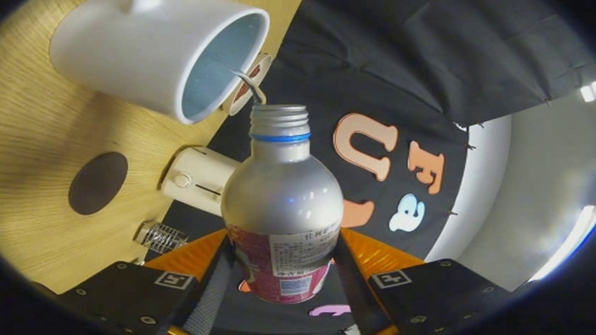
- the bottle z distance from camera (m): 0.10
- the bottle aperture needed (m): 0.06
